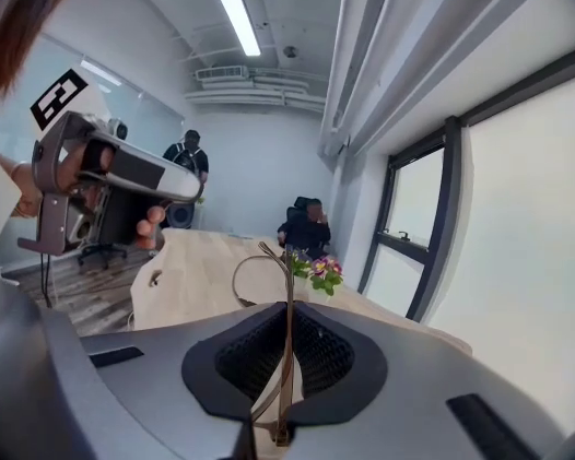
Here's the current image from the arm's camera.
depth order the surface at [356, 114] vs the surface at [384, 244] - farther = surface at [384, 244]
the surface at [308, 137] / the surface at [384, 244] distance (feet) = 7
extra camera distance the surface at [308, 137] compared to the surface at [391, 138] (feet) = 5
the surface at [360, 200] camera depth (feet) = 5
depth reading for the surface at [242, 144] (feet) = 9
